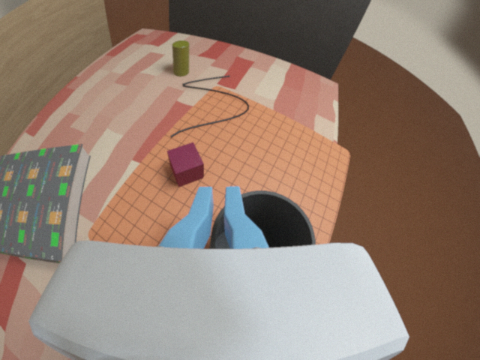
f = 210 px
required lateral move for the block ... left
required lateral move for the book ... left
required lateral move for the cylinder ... left
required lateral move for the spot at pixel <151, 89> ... left
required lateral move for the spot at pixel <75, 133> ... left
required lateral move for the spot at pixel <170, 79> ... left
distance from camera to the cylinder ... 12.5in
